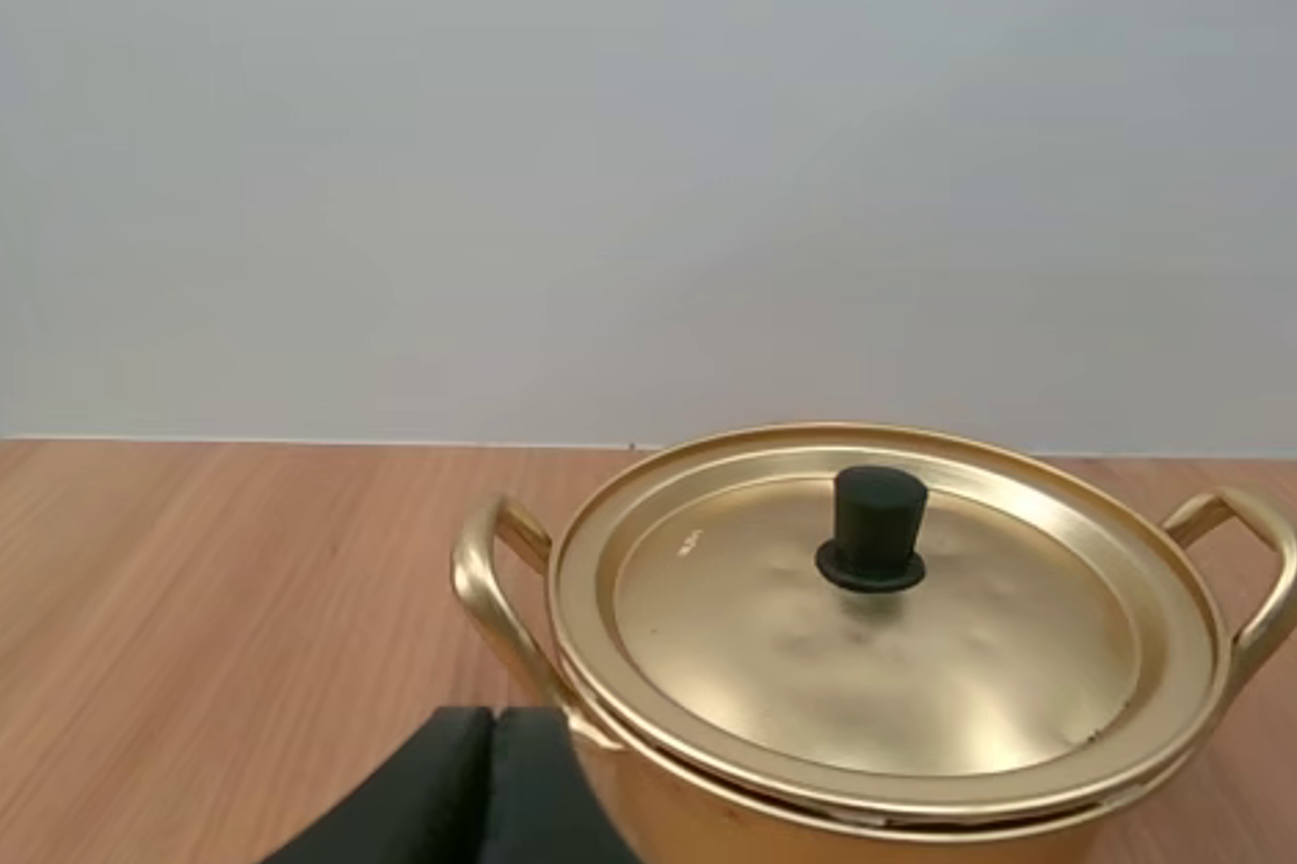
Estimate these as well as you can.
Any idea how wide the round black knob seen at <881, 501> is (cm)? About 2 cm.
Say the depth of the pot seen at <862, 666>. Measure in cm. I'd say 25 cm.
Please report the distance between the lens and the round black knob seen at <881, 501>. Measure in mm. I'd estimate 264 mm.
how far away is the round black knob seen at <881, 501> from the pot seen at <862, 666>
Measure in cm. Straight line: 4 cm.
